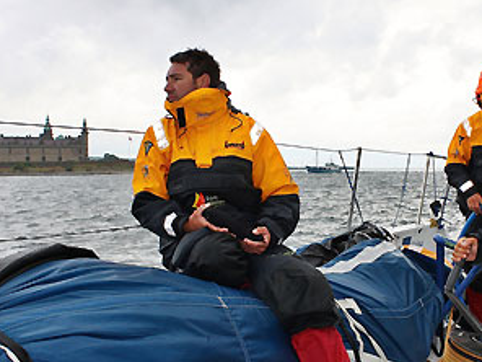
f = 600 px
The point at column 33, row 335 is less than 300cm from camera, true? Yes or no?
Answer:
Yes.
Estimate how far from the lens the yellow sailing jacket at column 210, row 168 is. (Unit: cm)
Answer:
216.3cm.
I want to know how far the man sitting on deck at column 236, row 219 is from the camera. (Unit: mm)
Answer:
2091mm.
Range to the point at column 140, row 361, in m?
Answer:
1.601m.
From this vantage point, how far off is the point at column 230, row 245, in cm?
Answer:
199.9cm.
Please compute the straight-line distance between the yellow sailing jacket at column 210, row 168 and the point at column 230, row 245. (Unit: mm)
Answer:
323mm.
